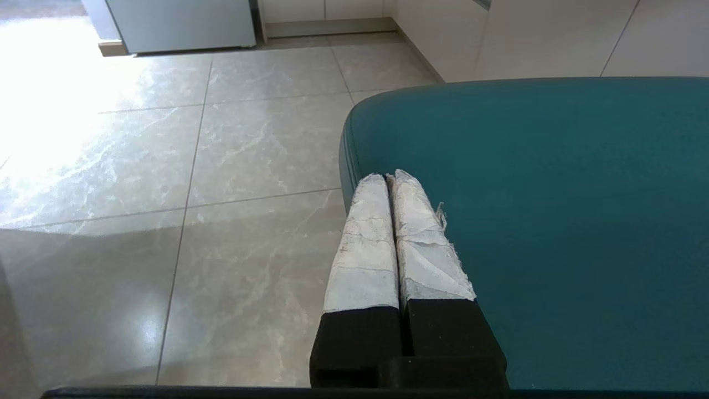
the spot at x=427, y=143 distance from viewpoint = 26.4 cm.
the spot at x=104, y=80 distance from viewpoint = 155.0 cm.
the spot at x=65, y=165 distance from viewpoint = 114.9 cm.
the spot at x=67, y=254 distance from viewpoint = 90.8 cm.
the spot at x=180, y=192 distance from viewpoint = 108.0 cm.
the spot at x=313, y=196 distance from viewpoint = 108.4 cm.
